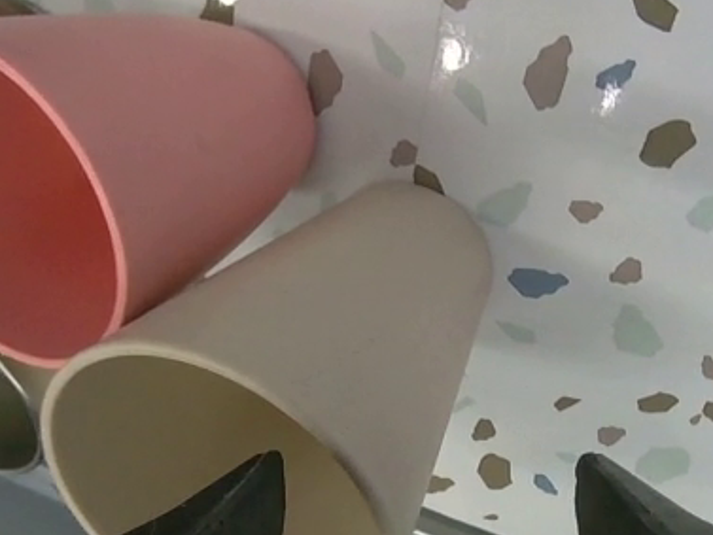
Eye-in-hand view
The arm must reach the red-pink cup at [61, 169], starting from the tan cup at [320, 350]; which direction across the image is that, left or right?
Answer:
left
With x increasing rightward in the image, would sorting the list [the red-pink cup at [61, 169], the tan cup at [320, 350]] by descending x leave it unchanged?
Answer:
no
